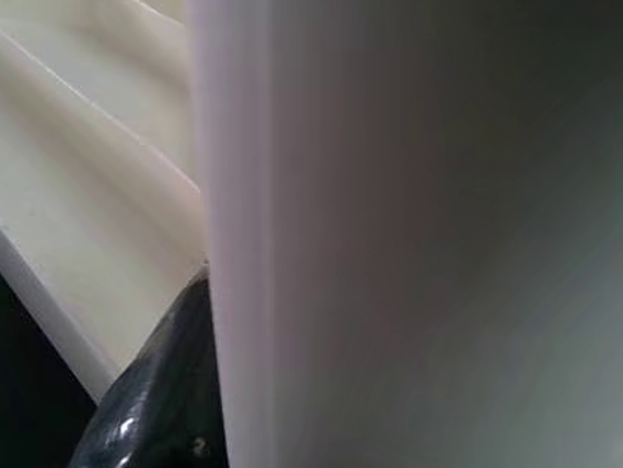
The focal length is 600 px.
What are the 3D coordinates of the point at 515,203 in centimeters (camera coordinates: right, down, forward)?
(1.7, -0.2, 4.8)

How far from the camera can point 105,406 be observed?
65mm

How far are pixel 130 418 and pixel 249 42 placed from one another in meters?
0.037

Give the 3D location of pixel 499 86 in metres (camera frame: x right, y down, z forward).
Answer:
(0.014, -0.011, 0.044)

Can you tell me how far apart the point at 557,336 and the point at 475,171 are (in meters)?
0.019

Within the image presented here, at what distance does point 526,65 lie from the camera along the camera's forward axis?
0.043 meters

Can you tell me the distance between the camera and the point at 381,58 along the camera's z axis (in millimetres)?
45

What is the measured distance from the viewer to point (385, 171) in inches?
1.93

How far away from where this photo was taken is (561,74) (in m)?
0.043

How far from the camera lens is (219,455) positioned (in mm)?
62

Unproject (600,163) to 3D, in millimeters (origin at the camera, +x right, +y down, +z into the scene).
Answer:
(23, -6, 47)

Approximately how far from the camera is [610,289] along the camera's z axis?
0.173ft

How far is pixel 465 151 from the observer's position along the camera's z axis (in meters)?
0.047

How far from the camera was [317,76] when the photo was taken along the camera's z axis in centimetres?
4.8

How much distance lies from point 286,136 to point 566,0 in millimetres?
24

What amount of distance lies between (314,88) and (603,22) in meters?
0.022
